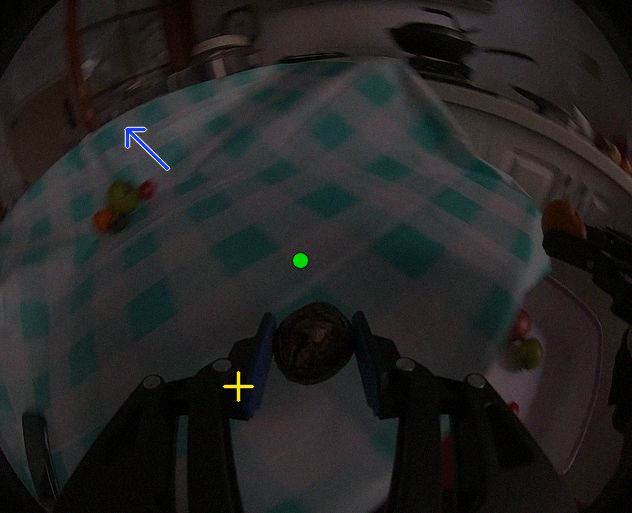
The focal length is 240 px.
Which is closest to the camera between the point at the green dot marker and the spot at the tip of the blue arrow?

The point at the green dot marker

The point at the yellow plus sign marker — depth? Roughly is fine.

About 7 centimetres

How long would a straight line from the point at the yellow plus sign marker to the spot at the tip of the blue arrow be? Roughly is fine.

About 53 centimetres

